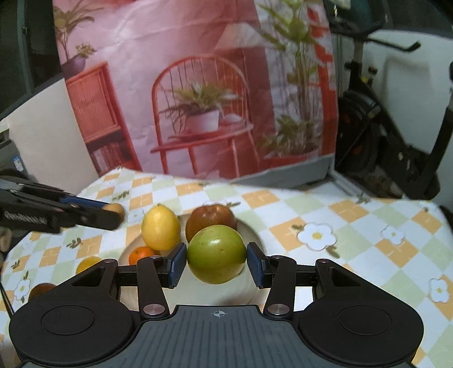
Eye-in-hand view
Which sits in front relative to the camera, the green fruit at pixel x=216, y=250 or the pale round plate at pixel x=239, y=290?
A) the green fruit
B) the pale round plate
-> A) the green fruit
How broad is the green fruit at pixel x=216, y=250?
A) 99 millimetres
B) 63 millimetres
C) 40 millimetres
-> C) 40 millimetres
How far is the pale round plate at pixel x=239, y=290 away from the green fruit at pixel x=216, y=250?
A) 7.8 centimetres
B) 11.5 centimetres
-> B) 11.5 centimetres
